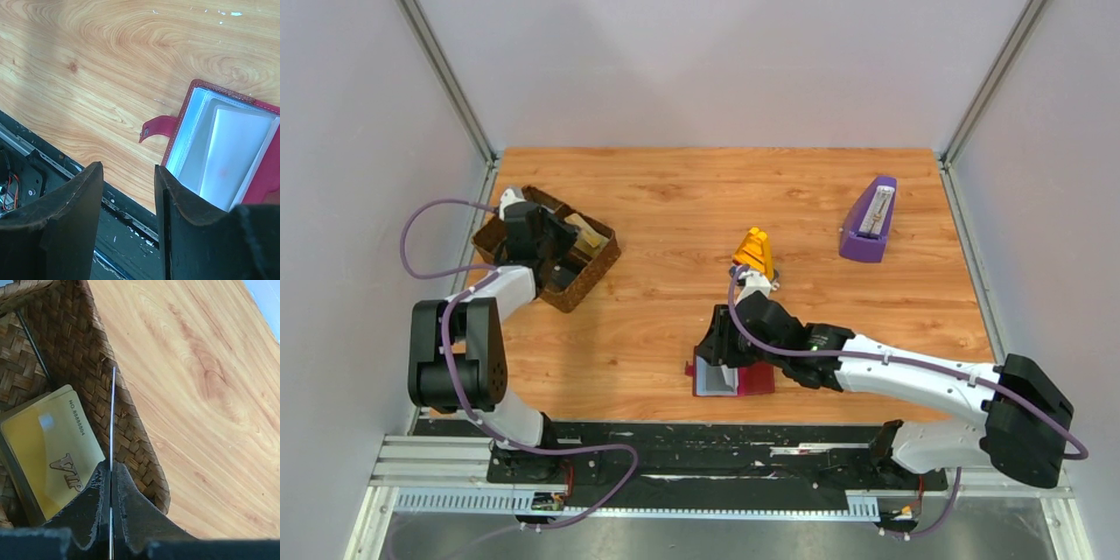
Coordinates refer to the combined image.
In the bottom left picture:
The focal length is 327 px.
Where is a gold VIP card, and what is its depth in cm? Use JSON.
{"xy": [48, 452], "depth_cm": 19.9}
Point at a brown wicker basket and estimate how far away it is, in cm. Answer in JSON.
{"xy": [128, 437], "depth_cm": 20.3}
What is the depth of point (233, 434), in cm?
41.0
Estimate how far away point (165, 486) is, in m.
0.203
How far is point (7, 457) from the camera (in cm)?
19.7
